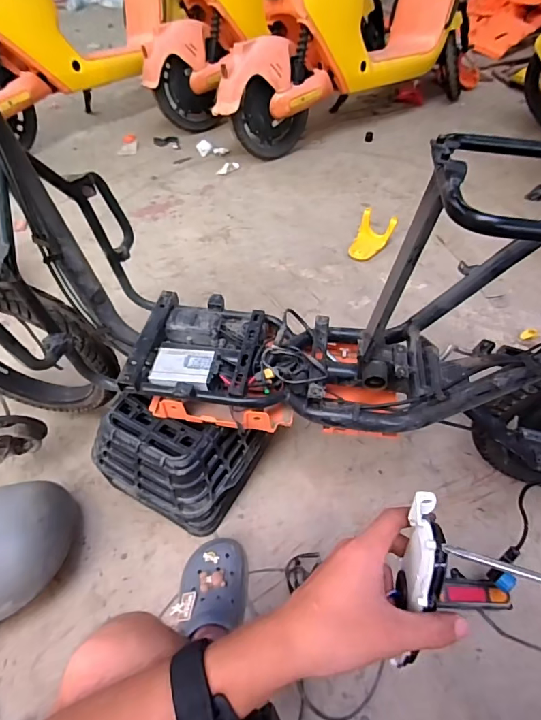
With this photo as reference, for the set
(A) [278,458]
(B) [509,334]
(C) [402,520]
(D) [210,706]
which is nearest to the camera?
(D) [210,706]

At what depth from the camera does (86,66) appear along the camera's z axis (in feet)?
5.97

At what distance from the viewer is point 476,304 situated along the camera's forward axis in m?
1.23

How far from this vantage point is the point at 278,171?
1.75 meters

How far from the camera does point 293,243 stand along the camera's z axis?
141.6cm

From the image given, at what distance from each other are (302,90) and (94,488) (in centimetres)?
157.5

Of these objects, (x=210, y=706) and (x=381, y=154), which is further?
(x=381, y=154)

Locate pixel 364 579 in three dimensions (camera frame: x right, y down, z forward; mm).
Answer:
(64, 150, 285)

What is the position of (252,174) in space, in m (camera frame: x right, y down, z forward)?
(-0.075, -0.768, 1.730)

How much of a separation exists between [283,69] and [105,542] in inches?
64.71

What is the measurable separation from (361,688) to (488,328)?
91.3 cm

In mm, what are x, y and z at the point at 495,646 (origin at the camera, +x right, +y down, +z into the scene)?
(378, 482, 702)

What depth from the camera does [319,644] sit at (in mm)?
267

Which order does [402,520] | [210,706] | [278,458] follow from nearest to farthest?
[210,706] < [402,520] < [278,458]

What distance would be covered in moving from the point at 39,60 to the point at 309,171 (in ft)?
3.94

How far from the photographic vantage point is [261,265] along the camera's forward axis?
1350mm

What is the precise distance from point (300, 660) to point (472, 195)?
71.94 inches

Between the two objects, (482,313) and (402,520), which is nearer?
(402,520)

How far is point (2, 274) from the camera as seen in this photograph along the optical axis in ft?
1.69

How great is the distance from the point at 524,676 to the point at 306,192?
1.56 meters

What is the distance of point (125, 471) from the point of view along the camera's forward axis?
0.73 m

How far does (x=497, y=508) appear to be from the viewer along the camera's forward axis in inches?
33.50

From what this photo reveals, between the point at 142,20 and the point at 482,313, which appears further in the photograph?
the point at 142,20
